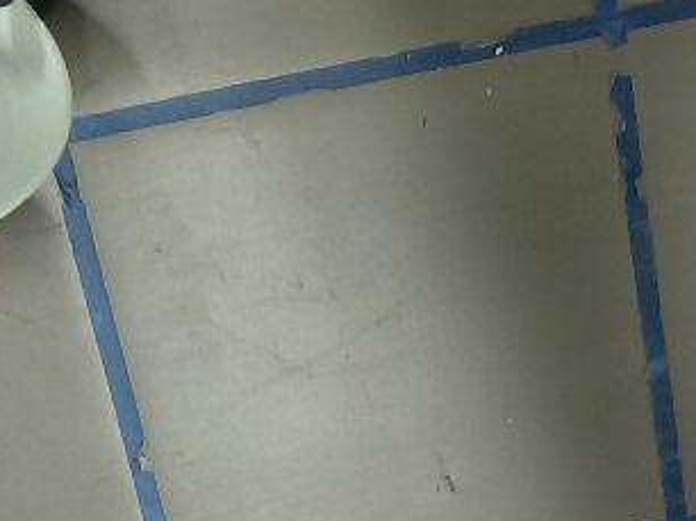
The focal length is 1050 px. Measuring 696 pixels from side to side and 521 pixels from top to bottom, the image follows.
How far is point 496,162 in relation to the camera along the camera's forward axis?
45.5cm

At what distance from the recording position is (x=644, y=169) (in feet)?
1.498

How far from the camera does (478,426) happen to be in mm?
490

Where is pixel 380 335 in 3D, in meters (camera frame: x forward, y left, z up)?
(0.477, -0.015, -0.034)

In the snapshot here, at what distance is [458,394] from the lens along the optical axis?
1.594 feet

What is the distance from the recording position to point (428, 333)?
1.566 ft

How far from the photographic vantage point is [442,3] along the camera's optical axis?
43.5cm

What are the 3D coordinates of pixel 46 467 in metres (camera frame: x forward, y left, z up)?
(0.494, 0.139, -0.095)

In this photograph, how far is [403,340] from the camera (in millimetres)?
478

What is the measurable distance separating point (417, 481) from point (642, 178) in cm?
17.3

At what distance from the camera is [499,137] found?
45.2 centimetres

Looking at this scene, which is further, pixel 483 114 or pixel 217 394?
pixel 217 394

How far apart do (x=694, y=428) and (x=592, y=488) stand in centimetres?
5.5

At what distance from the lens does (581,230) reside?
1.524 feet

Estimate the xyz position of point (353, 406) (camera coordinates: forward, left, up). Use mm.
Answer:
(487, -3, -66)

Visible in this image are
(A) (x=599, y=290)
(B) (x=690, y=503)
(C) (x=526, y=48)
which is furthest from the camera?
(B) (x=690, y=503)

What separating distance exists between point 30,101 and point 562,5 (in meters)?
0.218

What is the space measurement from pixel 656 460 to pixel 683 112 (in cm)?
16.4

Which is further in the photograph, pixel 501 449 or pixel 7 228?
pixel 501 449

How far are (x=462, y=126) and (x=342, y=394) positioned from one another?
134mm

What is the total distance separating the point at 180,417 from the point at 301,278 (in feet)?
0.284

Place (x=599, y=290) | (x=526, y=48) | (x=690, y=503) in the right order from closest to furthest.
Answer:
(x=526, y=48) → (x=599, y=290) → (x=690, y=503)

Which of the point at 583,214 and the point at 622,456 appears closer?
the point at 583,214
